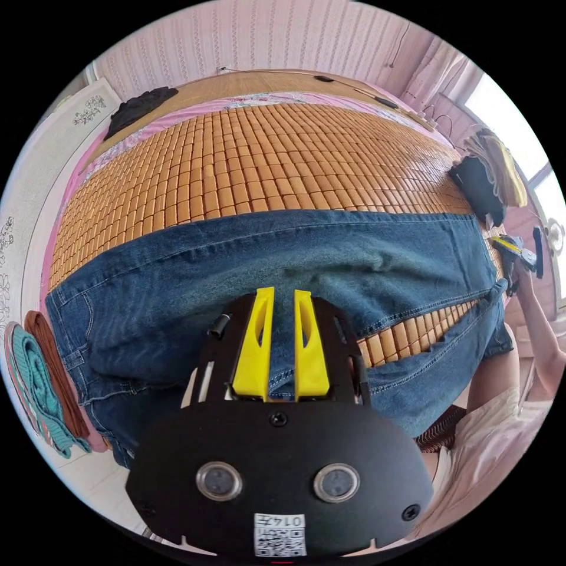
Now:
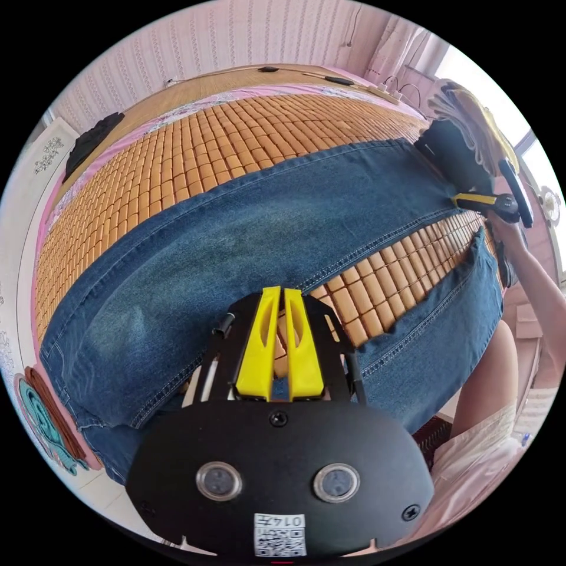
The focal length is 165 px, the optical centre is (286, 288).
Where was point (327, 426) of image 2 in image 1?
on the gripper
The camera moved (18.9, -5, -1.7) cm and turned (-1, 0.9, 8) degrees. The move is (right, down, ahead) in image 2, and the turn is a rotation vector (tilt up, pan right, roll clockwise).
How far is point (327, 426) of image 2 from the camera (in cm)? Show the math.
Same point in image 1: it moves with the camera, so can't triangulate
Depth by eye: about 4.2 cm
